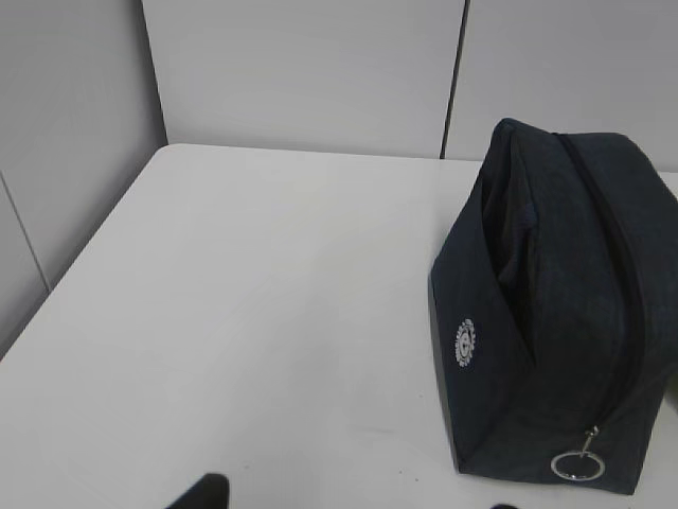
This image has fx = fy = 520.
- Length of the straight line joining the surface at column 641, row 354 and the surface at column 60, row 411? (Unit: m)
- 0.303 meters.
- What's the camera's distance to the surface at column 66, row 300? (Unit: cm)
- 35.9 centimeters.
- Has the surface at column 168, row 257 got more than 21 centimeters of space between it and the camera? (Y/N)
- Y.
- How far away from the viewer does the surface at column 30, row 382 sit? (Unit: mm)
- 317 millimeters.
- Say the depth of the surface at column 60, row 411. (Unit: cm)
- 30.3 centimeters.
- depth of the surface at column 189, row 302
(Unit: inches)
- 14.2 inches.
